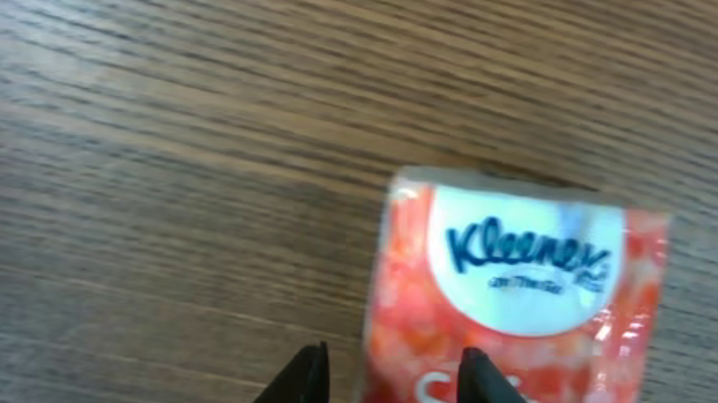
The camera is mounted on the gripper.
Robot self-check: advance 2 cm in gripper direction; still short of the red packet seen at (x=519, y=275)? nope
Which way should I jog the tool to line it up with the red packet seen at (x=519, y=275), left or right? right
